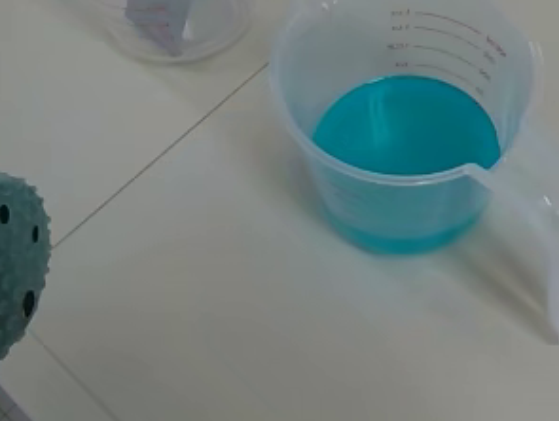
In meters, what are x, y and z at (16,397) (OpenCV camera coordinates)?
(-0.102, 0.074, 0.317)

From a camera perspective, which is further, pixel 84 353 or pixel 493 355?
pixel 84 353

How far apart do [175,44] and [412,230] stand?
6.16 inches

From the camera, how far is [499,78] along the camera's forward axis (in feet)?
0.92

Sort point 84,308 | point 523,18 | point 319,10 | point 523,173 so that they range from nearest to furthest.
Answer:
point 523,173 < point 319,10 < point 84,308 < point 523,18

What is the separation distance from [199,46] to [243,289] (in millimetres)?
125

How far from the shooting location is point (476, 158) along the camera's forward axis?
11.94 inches

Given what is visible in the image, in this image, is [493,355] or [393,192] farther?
[493,355]

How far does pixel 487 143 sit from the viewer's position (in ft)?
0.99

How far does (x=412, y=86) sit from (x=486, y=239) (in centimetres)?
7.4

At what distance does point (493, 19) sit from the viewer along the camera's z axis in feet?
0.89

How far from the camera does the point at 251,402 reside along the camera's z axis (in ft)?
0.98

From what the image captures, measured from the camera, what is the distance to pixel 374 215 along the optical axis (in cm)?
27.3

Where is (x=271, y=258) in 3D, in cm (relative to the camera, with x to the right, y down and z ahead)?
(-0.2, 2.1, 32.7)

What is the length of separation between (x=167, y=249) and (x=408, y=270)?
10.5cm

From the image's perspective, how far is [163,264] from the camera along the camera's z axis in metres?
0.33

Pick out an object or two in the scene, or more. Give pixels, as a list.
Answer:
- blue beaker (408, 118)

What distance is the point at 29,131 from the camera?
1.242 feet
